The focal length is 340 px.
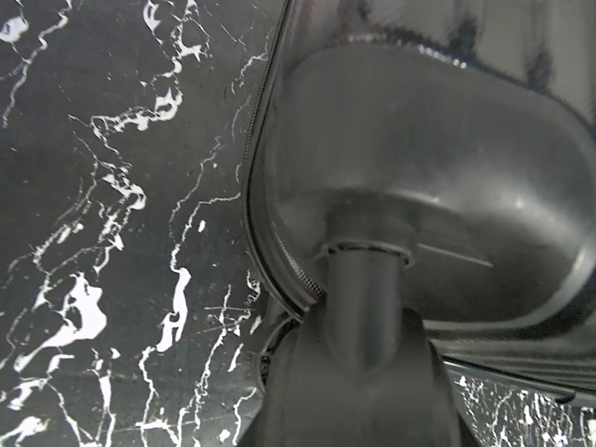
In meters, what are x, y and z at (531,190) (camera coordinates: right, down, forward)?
(0.045, -0.006, 0.059)

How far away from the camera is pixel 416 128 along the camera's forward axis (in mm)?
61

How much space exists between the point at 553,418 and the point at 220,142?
371 mm

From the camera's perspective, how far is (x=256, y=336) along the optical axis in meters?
0.25

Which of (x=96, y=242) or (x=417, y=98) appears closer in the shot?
(x=417, y=98)

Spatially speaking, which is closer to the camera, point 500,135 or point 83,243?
point 500,135

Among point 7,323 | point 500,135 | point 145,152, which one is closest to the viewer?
point 500,135

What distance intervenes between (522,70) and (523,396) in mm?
314

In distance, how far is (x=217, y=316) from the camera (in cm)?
25.2

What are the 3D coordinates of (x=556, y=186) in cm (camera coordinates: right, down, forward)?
(5.2, -0.7, 6.0)

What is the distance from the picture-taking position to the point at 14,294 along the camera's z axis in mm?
238

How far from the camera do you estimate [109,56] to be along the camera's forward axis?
0.29m

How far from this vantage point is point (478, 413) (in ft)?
0.86

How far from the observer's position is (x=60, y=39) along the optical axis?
0.28m

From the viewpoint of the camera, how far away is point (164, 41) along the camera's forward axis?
298 millimetres

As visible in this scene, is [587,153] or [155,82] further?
[155,82]

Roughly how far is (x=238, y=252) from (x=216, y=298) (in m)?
0.04

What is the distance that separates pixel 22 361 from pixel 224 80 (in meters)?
0.22

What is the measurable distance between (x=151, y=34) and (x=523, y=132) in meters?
0.31

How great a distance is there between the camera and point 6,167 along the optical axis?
255mm

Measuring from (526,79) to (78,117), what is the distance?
11.37 inches

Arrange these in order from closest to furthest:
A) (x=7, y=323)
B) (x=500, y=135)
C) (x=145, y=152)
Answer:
(x=500, y=135) < (x=7, y=323) < (x=145, y=152)

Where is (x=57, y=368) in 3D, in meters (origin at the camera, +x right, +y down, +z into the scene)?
(-0.141, 0.082, 0.231)
